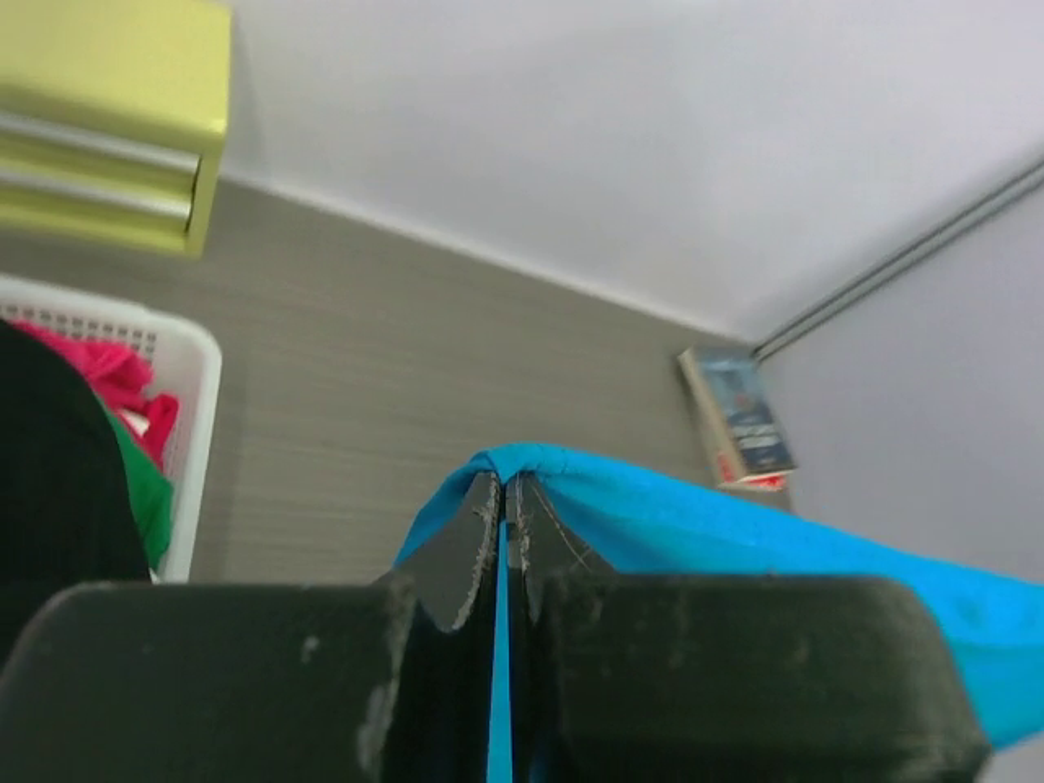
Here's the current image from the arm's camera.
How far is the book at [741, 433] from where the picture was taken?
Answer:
The book at [741, 433] has a depth from the camera of 94.0 cm.
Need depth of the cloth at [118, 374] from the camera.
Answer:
The cloth at [118, 374] sits 50.5 cm from the camera.
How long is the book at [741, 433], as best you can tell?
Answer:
The longest visible dimension of the book at [741, 433] is 22.8 cm.
